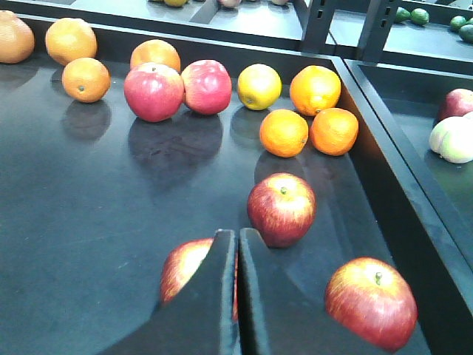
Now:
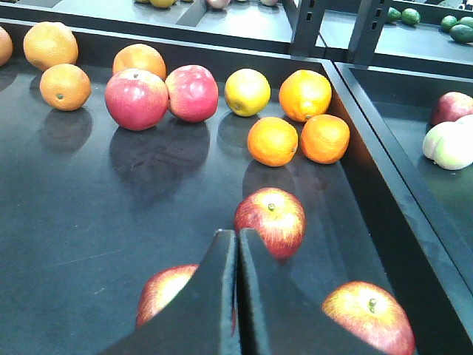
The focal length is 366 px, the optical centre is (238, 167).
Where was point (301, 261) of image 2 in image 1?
[311, 244]
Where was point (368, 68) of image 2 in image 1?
[377, 65]
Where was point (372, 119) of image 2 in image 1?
[380, 113]
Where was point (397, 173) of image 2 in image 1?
[403, 162]
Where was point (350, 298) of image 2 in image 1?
[358, 271]
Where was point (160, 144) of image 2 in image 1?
[175, 135]
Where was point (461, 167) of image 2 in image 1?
[467, 161]
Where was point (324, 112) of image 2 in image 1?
[334, 105]
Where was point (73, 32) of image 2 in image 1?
[92, 28]
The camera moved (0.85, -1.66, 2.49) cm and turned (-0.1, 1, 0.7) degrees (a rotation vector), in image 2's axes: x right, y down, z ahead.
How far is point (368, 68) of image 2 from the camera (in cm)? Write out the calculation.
Match in image 1: (377, 65)
Lens distortion: small
Without the rotation = (377, 65) rotated by (0.1, -1, -0.7) degrees = (369, 63)
Shift in y = 63 - 68 = -5 px, too small to triangulate
Depth ~ 80.2 cm
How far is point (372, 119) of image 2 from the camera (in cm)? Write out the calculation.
Match in image 1: (380, 113)
Lens distortion: small
Without the rotation = (380, 113) rotated by (0.1, -1, -0.7) degrees = (372, 111)
Shift in y = 111 - 119 = -8 px, too small to triangulate
Depth ~ 58.2 cm
